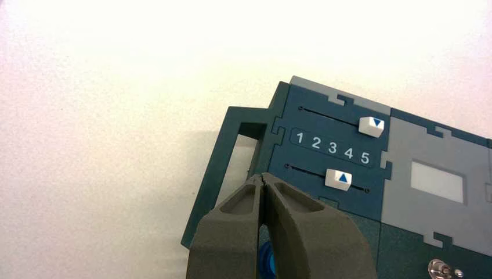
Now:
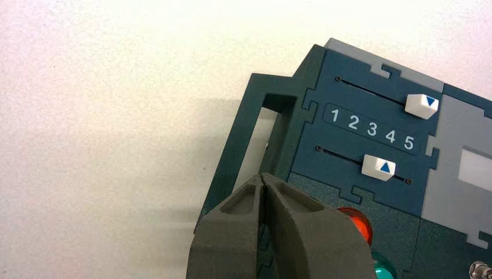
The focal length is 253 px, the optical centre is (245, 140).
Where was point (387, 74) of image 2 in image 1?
[342, 102]
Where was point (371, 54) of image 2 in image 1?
[328, 87]
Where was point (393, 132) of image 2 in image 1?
[350, 149]
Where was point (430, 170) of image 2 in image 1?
[386, 180]
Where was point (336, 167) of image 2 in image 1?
[303, 181]
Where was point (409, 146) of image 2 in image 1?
[365, 161]
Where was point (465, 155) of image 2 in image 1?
[415, 166]
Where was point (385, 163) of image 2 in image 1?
[342, 174]
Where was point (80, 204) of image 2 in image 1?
[79, 231]
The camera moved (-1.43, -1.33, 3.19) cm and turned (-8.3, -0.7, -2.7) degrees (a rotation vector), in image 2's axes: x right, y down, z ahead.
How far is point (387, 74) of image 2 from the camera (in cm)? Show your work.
In image 1: (342, 102)
Lens distortion: small
Corrected for the turn = (342, 102) rotated by (8.3, 0.7, 2.7) degrees = (351, 68)
Shift in x = 351 - 387 = -36 px
Pixels from centre = 351 - 245 = 106 px
Depth = (focal length * move right - pixels from centre * move ahead) / shift = (253 * (-1.43) - 106 * 3.19) / (-36) = (-361.79 - 338.14) / (-36) = -699.93 / (-36) = 19.4 cm
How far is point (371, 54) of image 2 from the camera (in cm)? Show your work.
In image 1: (328, 87)
Lens distortion: small
Corrected for the turn = (328, 87) rotated by (8.3, 0.7, 2.7) degrees = (338, 51)
Shift in x = 338 - 371 = -33 px
Pixels from centre = 338 - 245 = 93 px
Depth = (focal length * move right - pixels from centre * move ahead) / shift = (253 * (-1.43) - 93 * 3.19) / (-33) = (-361.79 - 296.67) / (-33) = -658.46 / (-33) = 20.0 cm
